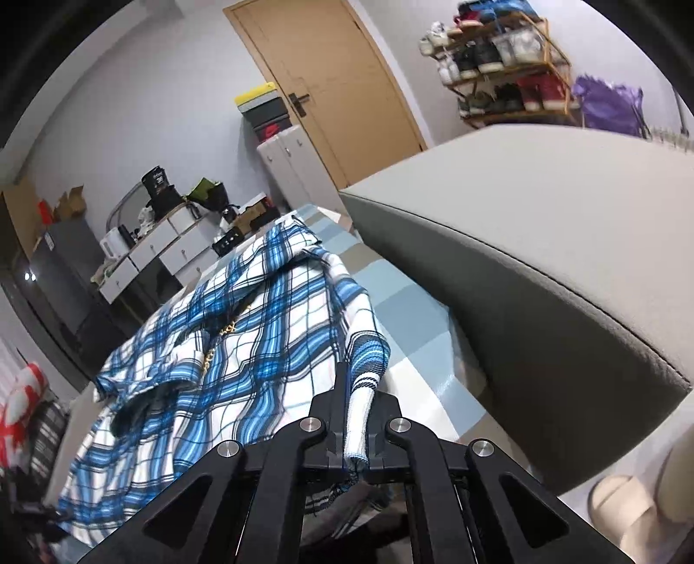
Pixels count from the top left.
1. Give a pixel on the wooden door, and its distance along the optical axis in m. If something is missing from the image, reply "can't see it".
(330, 87), 1.43 meters
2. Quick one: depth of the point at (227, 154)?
around 1.47 meters
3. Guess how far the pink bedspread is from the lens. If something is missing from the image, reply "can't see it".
can't see it
